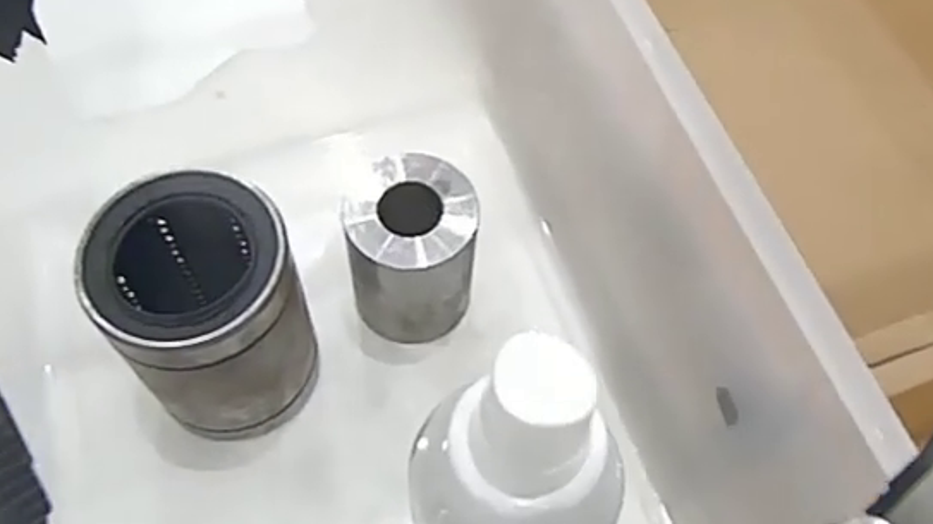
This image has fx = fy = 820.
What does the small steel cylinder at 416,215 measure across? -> 3.3 cm.
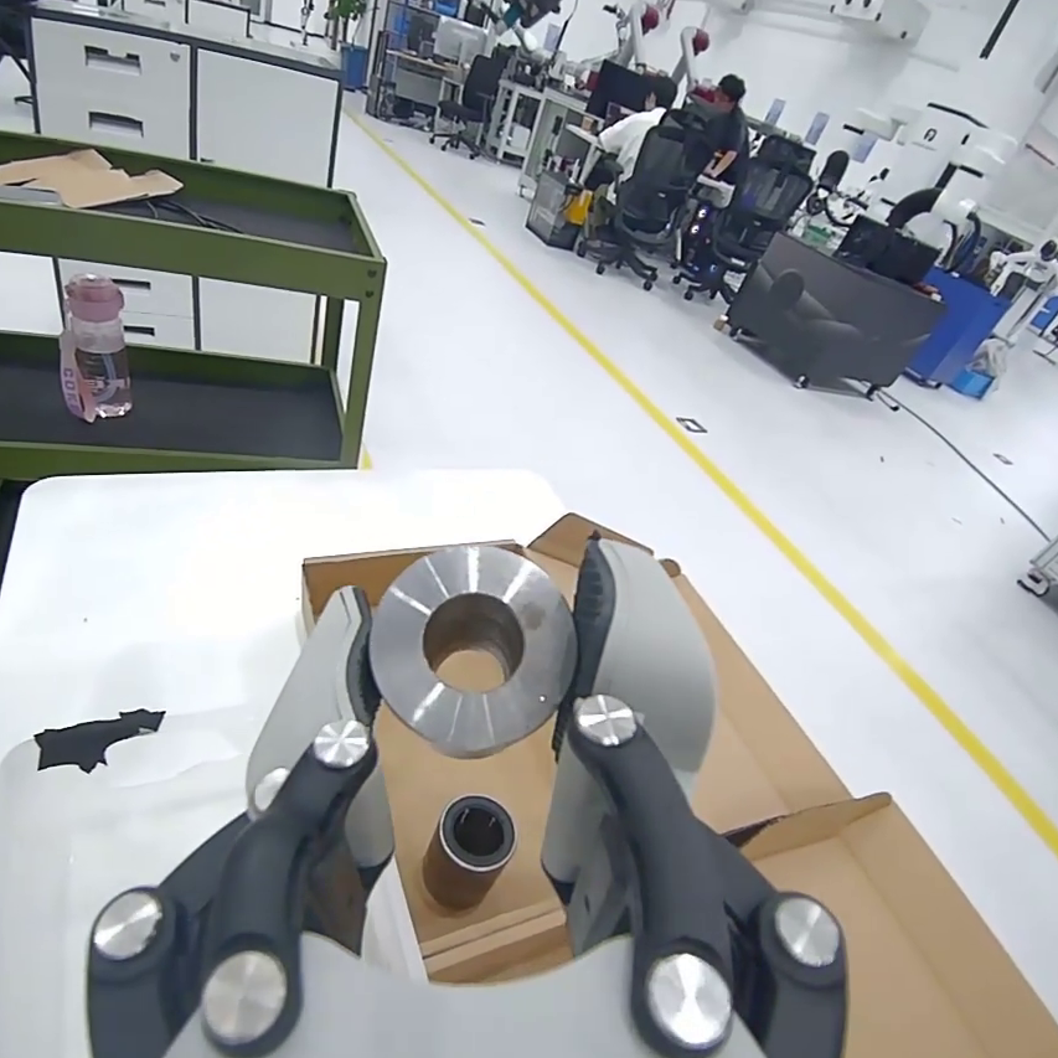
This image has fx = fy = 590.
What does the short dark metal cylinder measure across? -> 4.7 cm.
